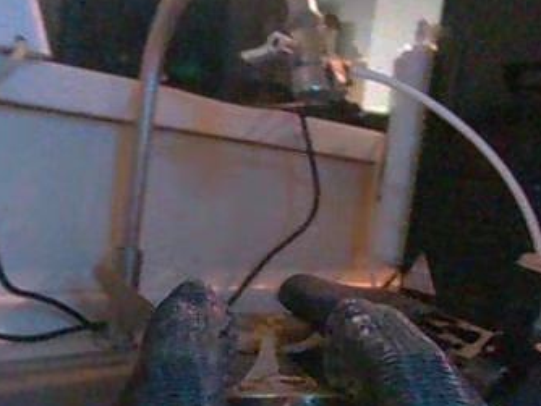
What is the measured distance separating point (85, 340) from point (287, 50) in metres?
0.315

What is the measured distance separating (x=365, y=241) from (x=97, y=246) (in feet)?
1.289

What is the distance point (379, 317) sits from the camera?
0.090m

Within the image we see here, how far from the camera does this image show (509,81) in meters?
0.675

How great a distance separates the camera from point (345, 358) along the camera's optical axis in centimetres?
8.8

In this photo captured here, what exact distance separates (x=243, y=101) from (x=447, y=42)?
0.738 ft

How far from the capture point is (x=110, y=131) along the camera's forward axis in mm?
605

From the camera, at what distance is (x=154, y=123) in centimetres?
60.9

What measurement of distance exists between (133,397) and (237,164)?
25.15 inches

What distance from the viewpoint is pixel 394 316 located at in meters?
0.092

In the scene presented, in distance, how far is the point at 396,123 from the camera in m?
0.752

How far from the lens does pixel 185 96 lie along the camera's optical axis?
0.616 meters

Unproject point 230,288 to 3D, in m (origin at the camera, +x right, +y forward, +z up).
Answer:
(-0.047, 0.730, -0.099)

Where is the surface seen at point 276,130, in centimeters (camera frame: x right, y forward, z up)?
(0.4, 71.2, 7.5)

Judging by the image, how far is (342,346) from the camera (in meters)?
0.090

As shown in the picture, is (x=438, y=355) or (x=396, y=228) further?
(x=396, y=228)

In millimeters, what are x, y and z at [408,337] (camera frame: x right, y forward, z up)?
(17, 83, -17)

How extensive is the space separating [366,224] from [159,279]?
321 mm

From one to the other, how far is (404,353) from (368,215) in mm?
799
